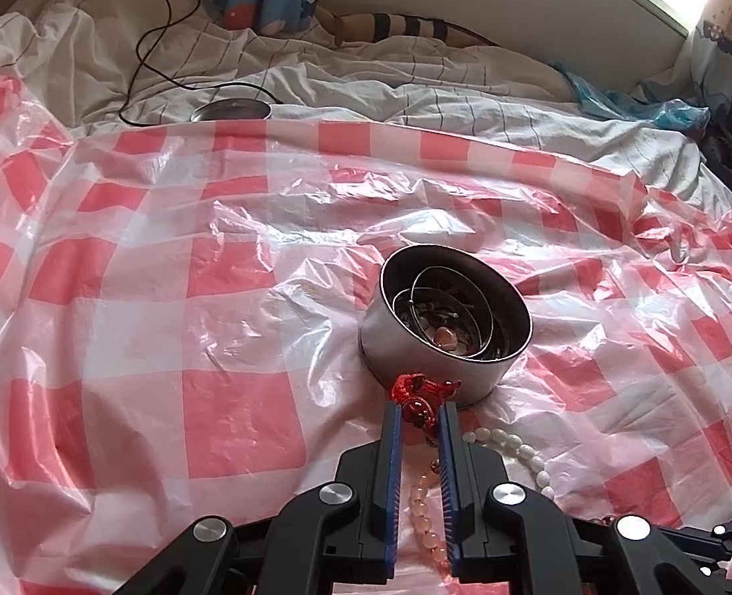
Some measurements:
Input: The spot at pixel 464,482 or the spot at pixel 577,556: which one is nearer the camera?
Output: The spot at pixel 577,556.
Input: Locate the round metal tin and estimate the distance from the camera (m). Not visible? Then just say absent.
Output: 447,331, 0.253 m
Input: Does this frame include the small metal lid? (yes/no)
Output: Yes.
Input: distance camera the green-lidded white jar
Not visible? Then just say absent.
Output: absent
